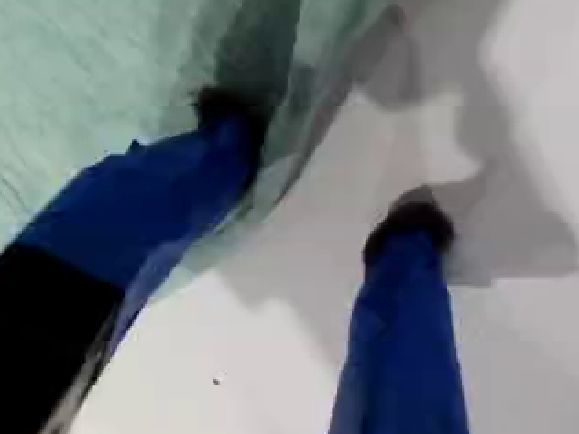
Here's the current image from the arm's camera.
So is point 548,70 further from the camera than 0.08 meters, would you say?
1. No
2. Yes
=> 2.
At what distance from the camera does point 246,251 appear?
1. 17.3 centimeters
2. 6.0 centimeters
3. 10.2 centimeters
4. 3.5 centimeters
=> 1.
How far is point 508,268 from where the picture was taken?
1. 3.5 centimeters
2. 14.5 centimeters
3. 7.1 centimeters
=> 2.
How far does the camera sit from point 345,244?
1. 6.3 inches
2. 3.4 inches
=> 1.
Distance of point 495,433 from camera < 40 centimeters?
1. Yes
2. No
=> 1.
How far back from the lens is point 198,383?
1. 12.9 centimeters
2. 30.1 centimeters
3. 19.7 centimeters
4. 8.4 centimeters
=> 3.
